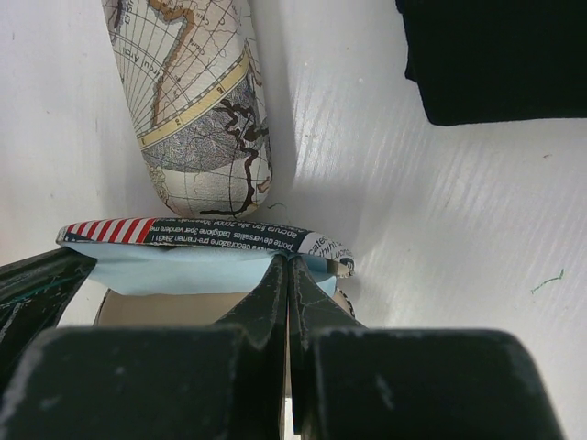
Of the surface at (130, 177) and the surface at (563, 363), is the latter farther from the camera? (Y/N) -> N
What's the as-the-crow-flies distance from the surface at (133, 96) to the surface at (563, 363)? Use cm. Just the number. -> 24.0
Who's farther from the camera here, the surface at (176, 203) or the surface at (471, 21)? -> surface at (176, 203)
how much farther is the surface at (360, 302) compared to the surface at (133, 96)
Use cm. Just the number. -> 4.0
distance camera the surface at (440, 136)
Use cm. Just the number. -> 15.8
